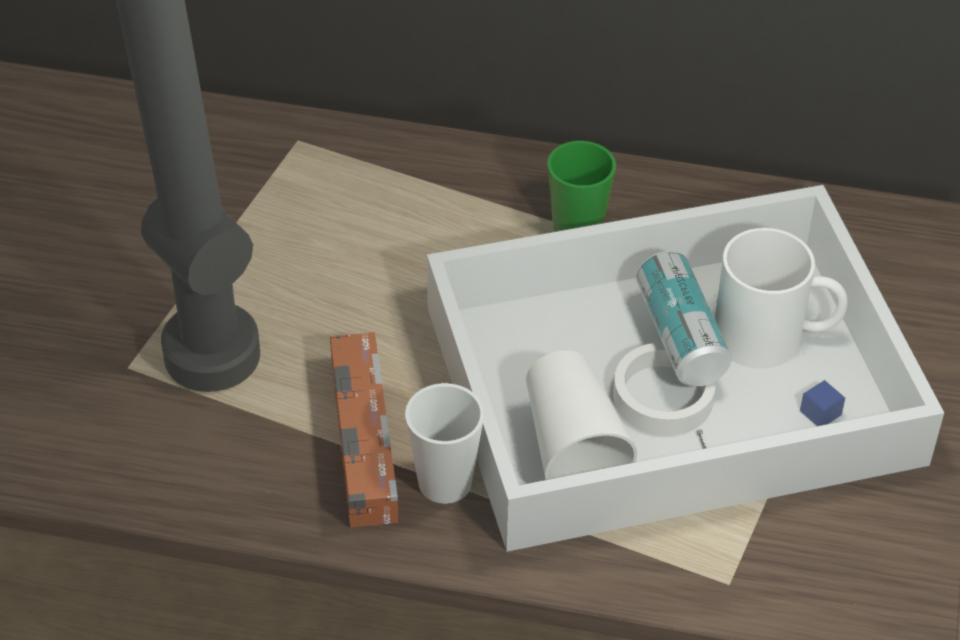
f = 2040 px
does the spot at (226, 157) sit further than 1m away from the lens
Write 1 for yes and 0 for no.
1
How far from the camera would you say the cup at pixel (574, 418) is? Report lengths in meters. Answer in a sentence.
The depth is 1.79m.
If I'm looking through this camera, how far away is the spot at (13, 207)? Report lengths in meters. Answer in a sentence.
I'd say 2.08m.
